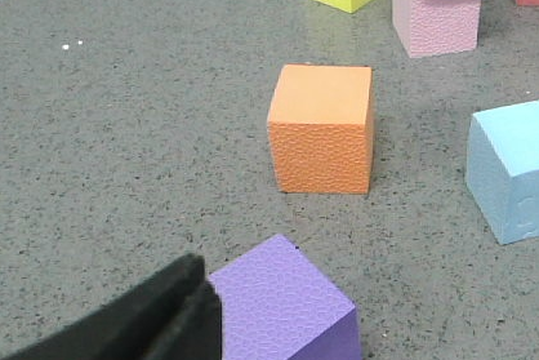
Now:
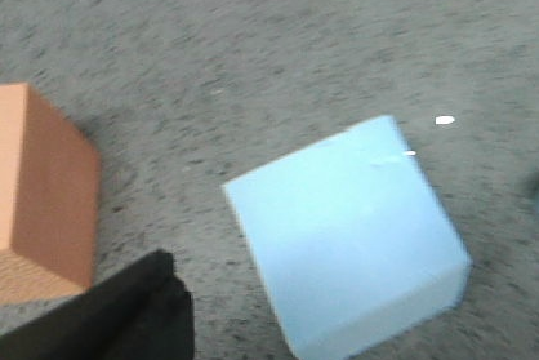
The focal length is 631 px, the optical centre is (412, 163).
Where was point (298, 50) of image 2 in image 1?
[491, 101]
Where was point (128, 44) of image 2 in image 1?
[392, 88]
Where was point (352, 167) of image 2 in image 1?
out of view
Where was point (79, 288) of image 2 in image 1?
[366, 185]
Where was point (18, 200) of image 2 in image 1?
[366, 110]
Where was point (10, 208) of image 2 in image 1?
[364, 110]
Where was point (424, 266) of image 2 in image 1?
out of view
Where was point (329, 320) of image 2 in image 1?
[530, 169]
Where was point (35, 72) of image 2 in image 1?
hidden
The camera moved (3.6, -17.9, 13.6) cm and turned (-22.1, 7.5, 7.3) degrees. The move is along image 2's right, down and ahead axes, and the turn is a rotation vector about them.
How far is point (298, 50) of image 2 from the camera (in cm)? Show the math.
Same point in image 1: (491, 101)
Lens distortion: small
Corrected for the turn = (491, 101) rotated by (22.1, -7.5, -7.3) degrees = (385, -172)
Parallax in y = -172 - 50 = -222 px
Pixels from centre = -172 - 163 = -335 px
Depth = (focal length * move down - pixels from centre * move ahead) / parallax = (631 * (-17.9) - (-335) * 13.6) / (-222) = (-11294.9 - (-4556)) / (-222) = -6738.9 / (-222) = 30.4 cm
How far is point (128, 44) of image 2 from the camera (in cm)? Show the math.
Same point in image 1: (392, 88)
Lens distortion: small
Corrected for the turn = (392, 88) rotated by (22.1, -7.5, -7.3) degrees = (271, -178)
Parallax in y = -178 - 44 = -222 px
Pixels from centre = -178 - 163 = -341 px
Depth = (focal length * move down - pixels from centre * move ahead) / parallax = (631 * (-17.9) - (-341) * 13.6) / (-222) = (-11294.9 - (-4637.6)) / (-222) = -6657.3 / (-222) = 30.0 cm
